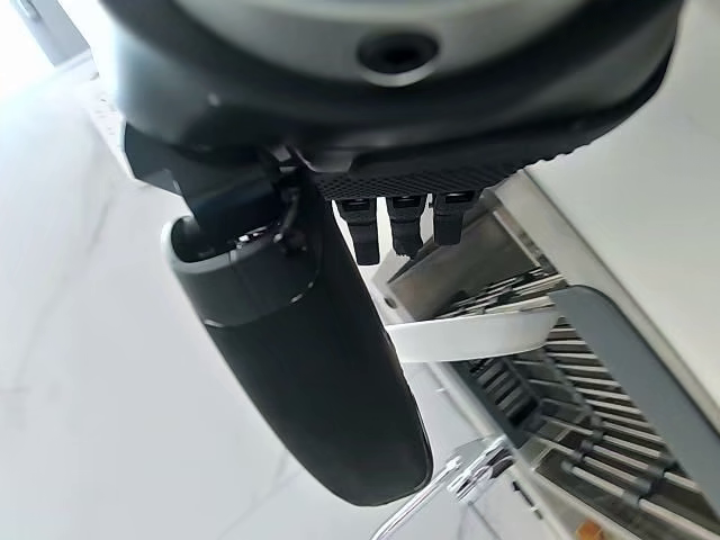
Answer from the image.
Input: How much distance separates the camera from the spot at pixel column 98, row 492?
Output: 50.6 cm
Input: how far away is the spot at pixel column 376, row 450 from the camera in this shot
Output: 7.2 cm
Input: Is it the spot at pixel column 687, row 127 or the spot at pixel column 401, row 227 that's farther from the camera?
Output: the spot at pixel column 401, row 227
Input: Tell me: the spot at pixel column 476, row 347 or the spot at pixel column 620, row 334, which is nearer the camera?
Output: the spot at pixel column 620, row 334
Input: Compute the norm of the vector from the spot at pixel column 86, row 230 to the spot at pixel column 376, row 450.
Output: 69.4 cm
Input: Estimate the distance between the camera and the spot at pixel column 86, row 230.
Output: 57.3 cm
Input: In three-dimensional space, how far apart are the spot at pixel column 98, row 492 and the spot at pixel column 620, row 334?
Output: 68.5 cm
